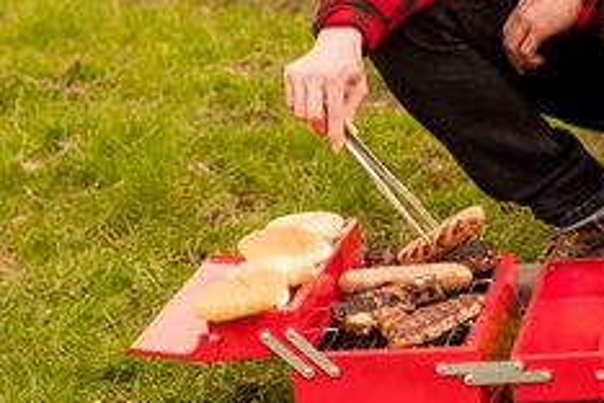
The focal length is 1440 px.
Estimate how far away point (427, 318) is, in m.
2.57
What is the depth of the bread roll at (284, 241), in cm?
287.7
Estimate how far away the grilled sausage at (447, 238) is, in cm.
281.1
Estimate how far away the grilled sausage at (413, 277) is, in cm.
275.0
